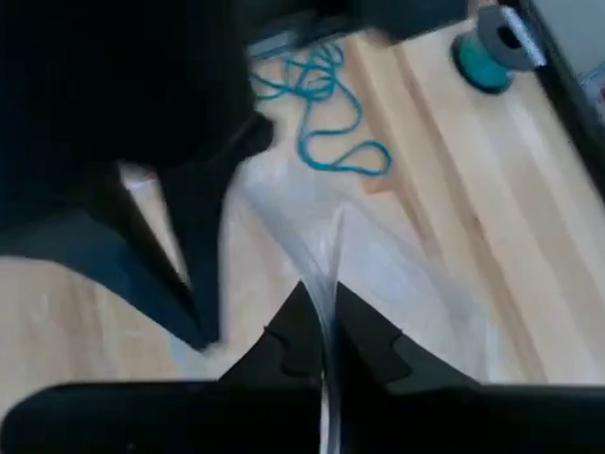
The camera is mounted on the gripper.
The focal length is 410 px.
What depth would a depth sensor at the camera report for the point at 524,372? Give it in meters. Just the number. 0.289
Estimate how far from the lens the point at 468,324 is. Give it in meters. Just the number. 0.286
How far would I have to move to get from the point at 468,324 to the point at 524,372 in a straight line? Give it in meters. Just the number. 0.052
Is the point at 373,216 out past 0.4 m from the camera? no
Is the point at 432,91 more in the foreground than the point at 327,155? no
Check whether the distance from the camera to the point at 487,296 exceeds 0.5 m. no
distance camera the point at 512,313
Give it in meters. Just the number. 0.301
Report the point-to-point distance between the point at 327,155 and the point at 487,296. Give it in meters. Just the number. 0.153
